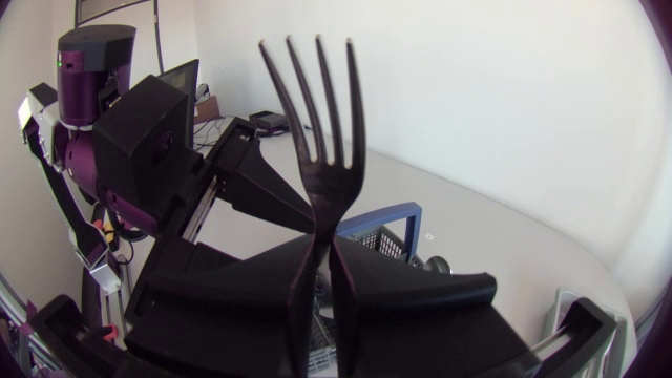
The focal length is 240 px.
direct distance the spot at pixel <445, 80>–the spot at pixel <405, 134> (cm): 22.9
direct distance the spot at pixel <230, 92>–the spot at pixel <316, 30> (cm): 54.8
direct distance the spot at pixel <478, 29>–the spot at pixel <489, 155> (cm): 37.9
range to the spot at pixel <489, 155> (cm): 60.0
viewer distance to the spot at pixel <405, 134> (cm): 75.6
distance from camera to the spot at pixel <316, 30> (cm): 72.2
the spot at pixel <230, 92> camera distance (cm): 104.4
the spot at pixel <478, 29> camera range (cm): 47.8
